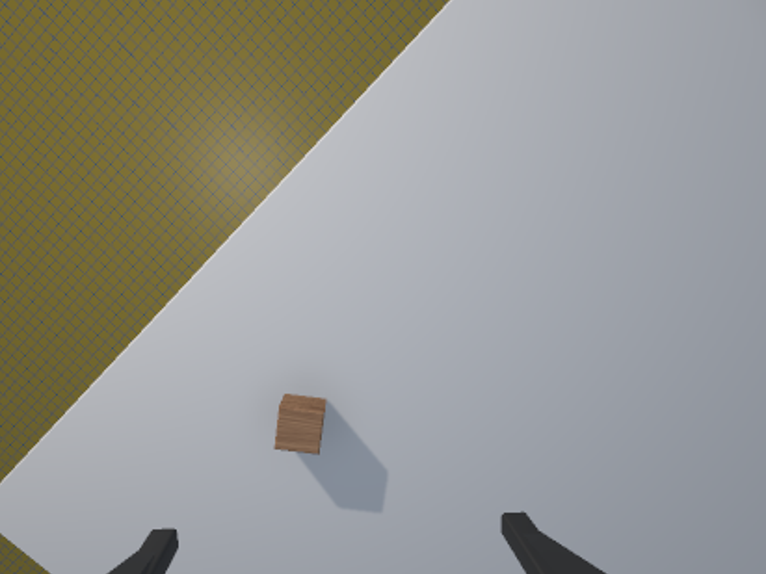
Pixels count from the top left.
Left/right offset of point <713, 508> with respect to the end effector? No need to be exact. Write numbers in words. Thirty-five centimetres right.
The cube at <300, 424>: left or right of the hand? Left.
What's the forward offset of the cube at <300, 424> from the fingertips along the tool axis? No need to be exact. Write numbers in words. Twenty centimetres.
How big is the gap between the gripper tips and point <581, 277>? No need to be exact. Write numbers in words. Thirty-two centimetres.
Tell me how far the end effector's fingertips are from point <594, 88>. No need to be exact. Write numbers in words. Thirty-eight centimetres.
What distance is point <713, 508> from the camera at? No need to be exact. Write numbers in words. Forty centimetres.
